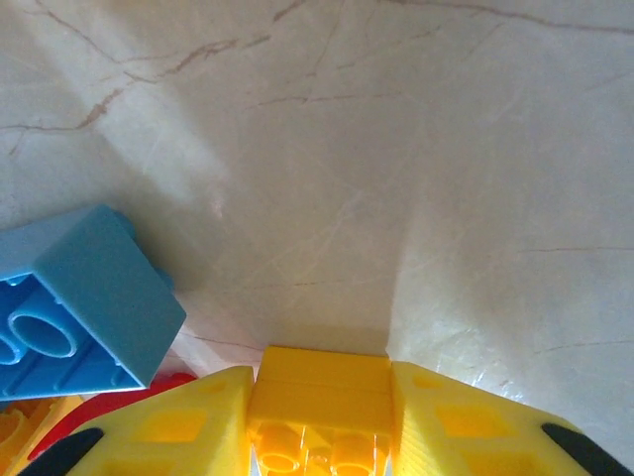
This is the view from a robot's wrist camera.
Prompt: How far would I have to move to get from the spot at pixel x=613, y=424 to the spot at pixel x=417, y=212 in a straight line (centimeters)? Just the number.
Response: 8.0

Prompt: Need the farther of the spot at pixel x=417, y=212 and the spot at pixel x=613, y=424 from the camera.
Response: spot at pixel x=613, y=424

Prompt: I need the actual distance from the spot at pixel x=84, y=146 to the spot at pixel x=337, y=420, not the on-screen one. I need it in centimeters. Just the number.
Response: 7.4

